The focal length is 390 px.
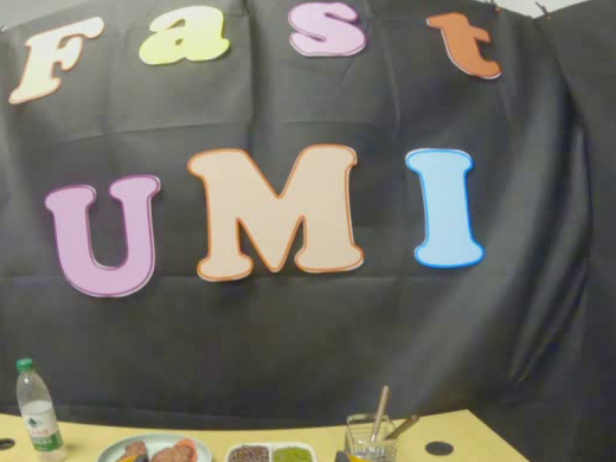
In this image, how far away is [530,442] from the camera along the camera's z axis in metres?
0.785

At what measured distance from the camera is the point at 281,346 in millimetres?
823

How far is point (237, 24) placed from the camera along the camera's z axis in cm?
90.5

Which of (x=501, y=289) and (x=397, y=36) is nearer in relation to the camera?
(x=501, y=289)

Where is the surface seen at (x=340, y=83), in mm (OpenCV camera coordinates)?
(91, -423, 902)

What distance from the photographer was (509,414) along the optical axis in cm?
81.8

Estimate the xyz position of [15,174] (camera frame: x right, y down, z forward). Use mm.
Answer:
(-728, -215, 792)

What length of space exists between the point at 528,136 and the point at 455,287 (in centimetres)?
53.1

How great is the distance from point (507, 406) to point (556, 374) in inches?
6.78

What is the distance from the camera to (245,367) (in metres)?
0.812

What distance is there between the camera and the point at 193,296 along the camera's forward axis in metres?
0.817

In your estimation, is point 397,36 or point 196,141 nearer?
point 196,141

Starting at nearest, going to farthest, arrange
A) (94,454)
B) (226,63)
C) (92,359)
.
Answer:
(94,454) < (92,359) < (226,63)

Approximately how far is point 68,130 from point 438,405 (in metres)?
1.202

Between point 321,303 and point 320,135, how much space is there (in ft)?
1.438

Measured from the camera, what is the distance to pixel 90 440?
0.589 m

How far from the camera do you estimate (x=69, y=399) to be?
75.3cm

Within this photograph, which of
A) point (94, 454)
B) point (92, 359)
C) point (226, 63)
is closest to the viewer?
point (94, 454)

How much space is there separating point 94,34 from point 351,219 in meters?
0.948

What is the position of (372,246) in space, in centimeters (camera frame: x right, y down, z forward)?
(14.4, 3.7, 86.2)

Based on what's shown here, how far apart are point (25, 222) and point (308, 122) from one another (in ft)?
2.429

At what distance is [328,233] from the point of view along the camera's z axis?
33.66 inches
